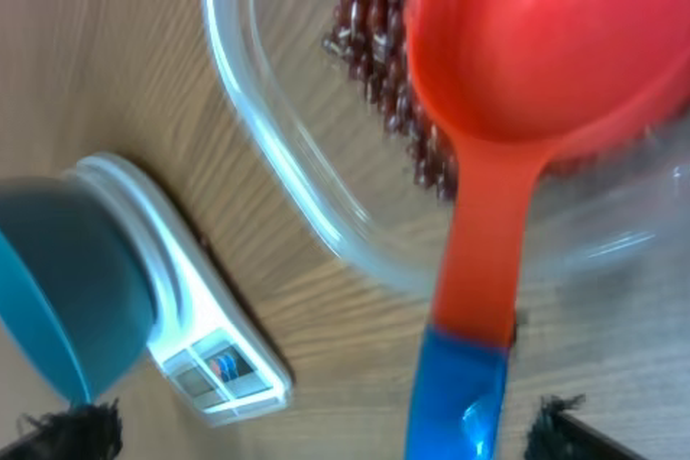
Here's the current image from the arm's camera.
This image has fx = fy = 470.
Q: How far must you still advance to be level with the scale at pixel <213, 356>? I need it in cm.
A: approx. 21.0 centimeters
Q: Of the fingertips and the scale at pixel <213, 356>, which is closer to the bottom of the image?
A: the fingertips
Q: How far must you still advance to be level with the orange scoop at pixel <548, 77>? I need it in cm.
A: approx. 4.5 centimeters
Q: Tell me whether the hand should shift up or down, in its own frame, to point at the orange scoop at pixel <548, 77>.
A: up
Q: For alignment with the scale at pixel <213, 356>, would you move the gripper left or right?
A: left
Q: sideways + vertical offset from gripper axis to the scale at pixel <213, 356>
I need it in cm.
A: left 8.5 centimeters, down 13.6 centimeters
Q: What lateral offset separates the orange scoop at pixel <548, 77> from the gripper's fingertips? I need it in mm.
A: right 51 millimeters
